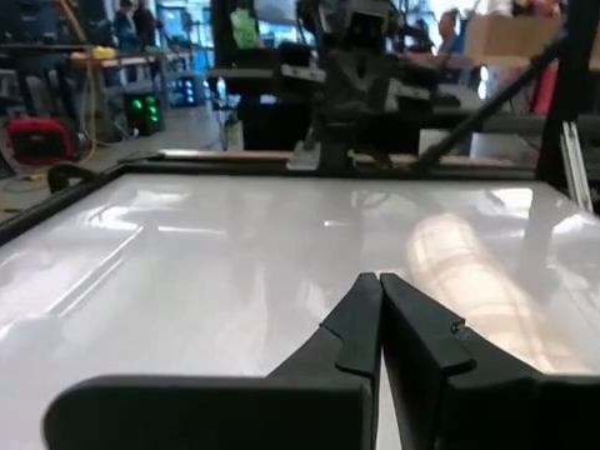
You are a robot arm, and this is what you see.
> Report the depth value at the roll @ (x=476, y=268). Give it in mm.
278
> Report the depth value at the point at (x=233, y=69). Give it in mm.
1090
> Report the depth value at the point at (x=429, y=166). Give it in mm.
721
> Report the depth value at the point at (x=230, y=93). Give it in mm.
1131
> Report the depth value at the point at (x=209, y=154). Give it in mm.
842
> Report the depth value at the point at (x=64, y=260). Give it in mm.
464
